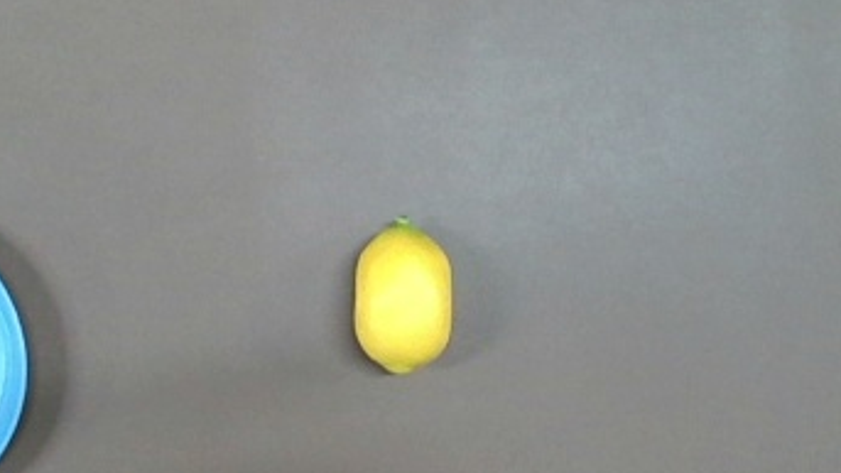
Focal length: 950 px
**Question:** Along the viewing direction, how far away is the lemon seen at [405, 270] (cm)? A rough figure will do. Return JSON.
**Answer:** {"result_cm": 55}

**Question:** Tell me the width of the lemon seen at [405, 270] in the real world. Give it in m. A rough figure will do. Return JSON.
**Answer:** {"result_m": 0.06}

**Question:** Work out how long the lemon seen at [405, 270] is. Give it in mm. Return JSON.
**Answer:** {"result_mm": 92}

